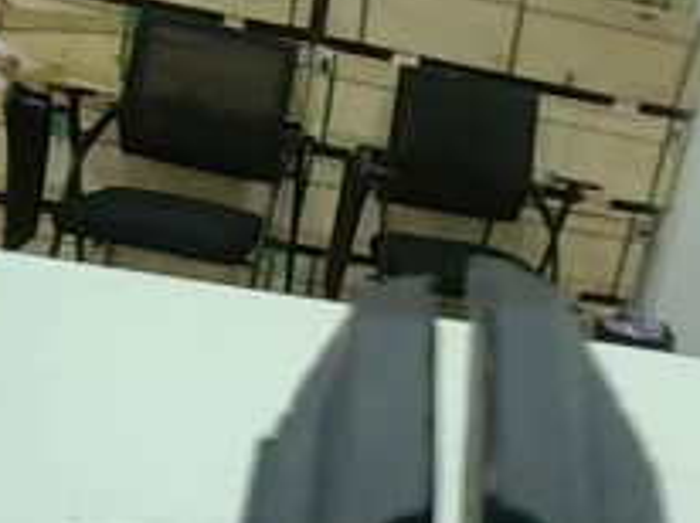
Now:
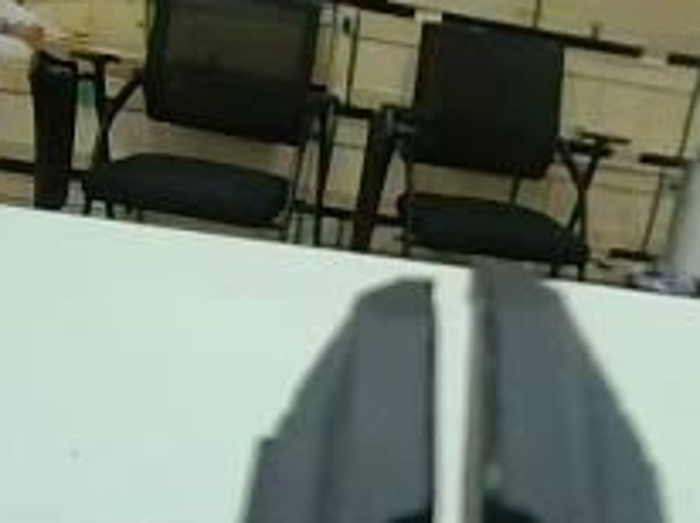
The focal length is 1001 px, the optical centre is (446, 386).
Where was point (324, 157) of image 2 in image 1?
[299, 196]
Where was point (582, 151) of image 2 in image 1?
[555, 195]
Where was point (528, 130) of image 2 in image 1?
[502, 174]
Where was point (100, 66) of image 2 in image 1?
[74, 99]
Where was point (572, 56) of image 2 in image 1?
[546, 102]
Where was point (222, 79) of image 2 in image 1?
[197, 115]
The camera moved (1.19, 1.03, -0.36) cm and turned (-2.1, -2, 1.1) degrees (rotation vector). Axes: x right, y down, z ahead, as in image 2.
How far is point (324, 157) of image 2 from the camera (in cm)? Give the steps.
In image 1: (299, 196)
Lens distortion: small
Corrected for the turn = (299, 196) rotated by (2.1, 2, -1.1) degrees = (330, 161)
Disparity in x = 330 - 324 = 6 px, too small to triangulate
Depth ≈ 287.3 cm
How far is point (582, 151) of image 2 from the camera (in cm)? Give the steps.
In image 1: (555, 195)
Lens distortion: small
Corrected for the turn = (555, 195) rotated by (2.1, 2, -1.1) degrees = (587, 153)
Disparity in x = 587 - 582 = 5 px, too small to triangulate
Depth ≈ 287.0 cm
